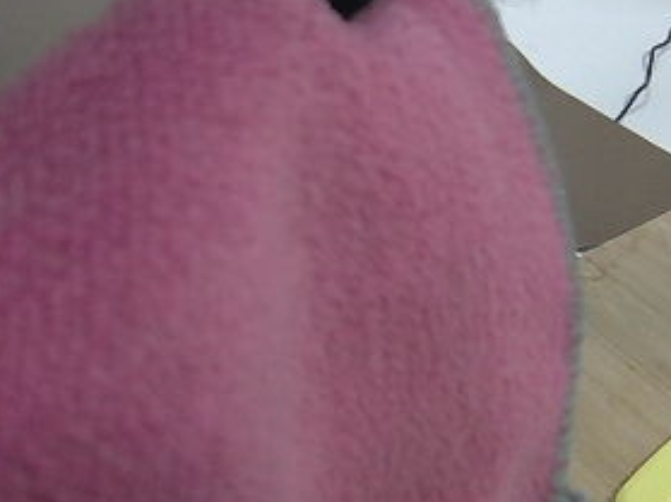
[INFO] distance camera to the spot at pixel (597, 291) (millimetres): 566
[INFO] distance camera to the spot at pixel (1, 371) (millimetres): 101
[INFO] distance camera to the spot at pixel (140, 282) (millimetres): 106
